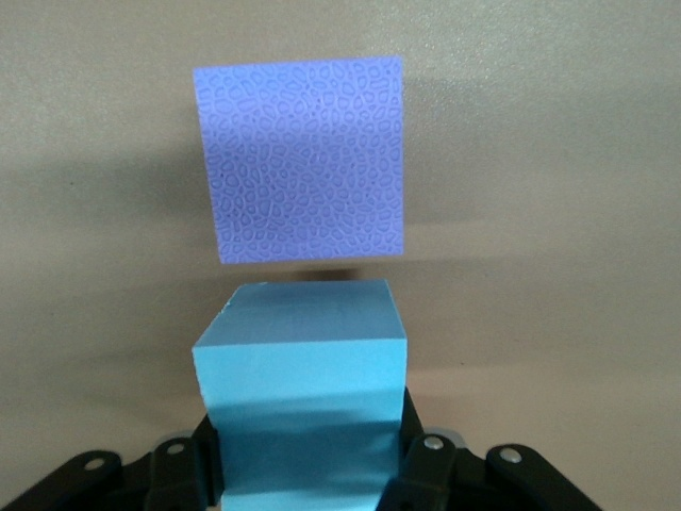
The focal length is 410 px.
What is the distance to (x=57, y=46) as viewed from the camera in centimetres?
16.7

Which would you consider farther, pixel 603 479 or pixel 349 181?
pixel 603 479

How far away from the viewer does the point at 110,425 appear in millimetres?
229

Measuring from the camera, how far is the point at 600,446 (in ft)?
0.768

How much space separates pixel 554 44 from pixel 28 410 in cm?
31.8

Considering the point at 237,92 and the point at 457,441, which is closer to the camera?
the point at 237,92

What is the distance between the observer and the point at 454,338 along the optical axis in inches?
8.31

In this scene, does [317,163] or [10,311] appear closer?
[317,163]

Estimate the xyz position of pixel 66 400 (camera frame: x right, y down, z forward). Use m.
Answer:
(-0.152, 0.079, 0.223)

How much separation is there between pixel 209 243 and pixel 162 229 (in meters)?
0.023

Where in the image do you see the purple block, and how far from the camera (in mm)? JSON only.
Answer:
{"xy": [301, 157], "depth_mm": 122}

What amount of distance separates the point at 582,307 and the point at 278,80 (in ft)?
0.595

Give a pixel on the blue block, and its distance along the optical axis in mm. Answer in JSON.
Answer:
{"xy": [302, 395], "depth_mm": 123}

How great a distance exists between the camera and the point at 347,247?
132 mm

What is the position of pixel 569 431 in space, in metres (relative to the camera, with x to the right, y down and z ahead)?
(0.128, 0.099, 0.231)

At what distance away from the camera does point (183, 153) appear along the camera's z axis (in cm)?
18.1

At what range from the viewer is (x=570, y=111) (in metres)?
0.175

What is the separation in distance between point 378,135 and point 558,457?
0.222 meters

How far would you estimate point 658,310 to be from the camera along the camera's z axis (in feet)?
0.675
